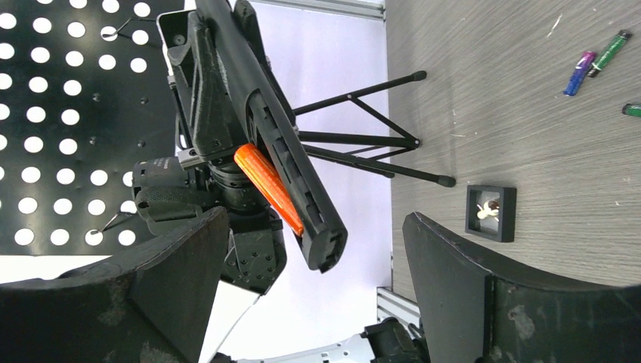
Question: how far ahead along the gripper direction is the blue battery near (x=580, y=73)
Answer: The gripper's remaining advance to be level with the blue battery near (x=580, y=73) is 21 cm.

Question: How far is the orange battery near (x=268, y=189) from the end effector fingertips?
Answer: From the fingertips, the distance to the orange battery near (x=268, y=189) comes to 4 cm.

Question: Is the blue battery near (x=580, y=73) located at the right of the gripper, in this picture?
Answer: Yes.

